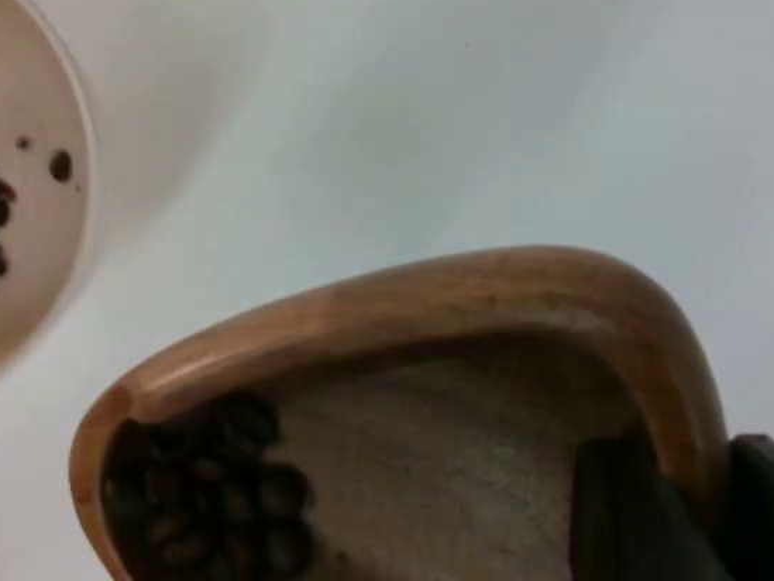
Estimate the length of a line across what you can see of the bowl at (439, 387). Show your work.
Real size: about 9.2 cm
Edges: (82, 422), (721, 410)
Size in pixels = sqrt((721 - 82)^2 + (422 - 410)^2) = 639 px
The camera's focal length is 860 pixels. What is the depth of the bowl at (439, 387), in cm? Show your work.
Depth = focal length * real size / size in pixels = 860 * 9.2 / 639 = 12.4 cm
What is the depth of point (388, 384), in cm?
13.2
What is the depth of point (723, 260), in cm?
37.4
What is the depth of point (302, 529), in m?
0.15
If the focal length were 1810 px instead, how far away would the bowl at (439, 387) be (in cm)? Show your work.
Depth = focal length * real size / size in pixels = 1810 * 9.2 / 639 = 26.1 cm
